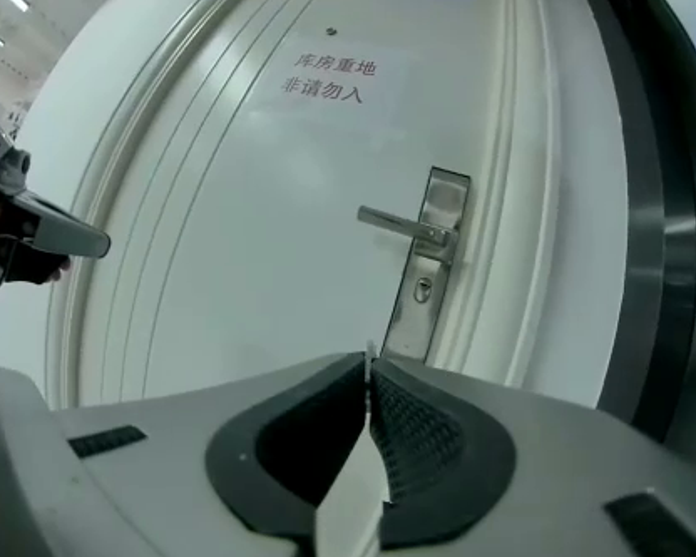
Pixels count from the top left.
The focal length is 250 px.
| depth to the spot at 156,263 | 46.3 cm |
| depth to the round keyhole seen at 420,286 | 38.0 cm |
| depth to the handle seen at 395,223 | 33.1 cm |
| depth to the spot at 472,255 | 35.0 cm |
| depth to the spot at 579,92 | 30.8 cm |
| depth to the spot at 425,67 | 39.5 cm |
